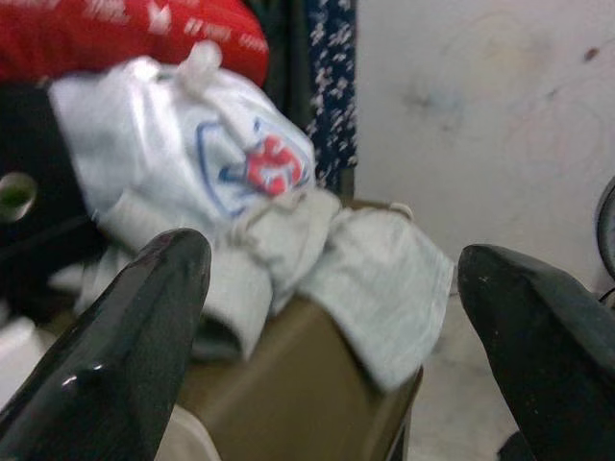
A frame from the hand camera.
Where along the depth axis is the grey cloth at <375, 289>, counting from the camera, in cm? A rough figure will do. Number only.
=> 36
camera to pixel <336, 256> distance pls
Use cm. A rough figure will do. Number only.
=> 36
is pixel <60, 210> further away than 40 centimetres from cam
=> no
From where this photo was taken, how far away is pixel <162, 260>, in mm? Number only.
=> 78
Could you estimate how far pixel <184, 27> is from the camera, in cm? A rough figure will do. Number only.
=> 43
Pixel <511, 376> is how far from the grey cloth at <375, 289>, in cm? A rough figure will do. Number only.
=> 29
